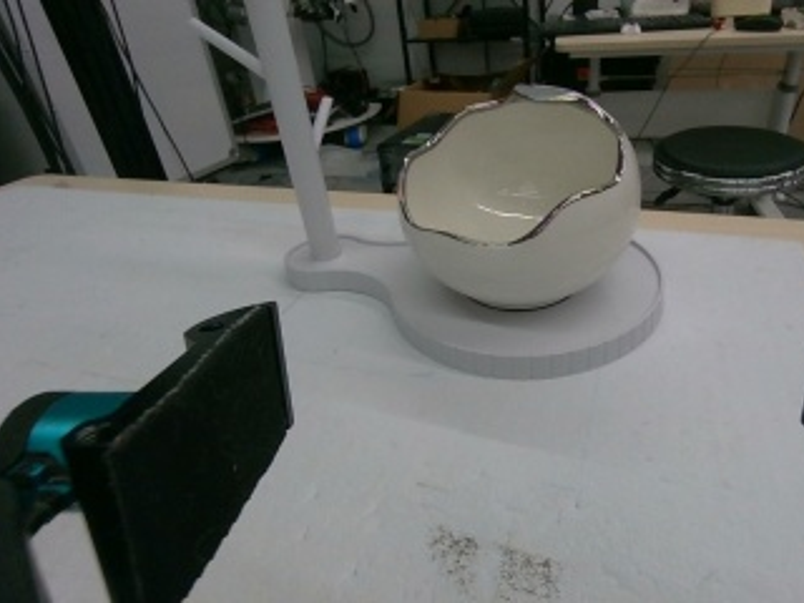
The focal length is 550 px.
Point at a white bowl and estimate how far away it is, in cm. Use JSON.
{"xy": [518, 184], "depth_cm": 35.6}
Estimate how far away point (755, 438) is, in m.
0.244
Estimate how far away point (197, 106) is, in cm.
243.0
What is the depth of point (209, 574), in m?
0.203
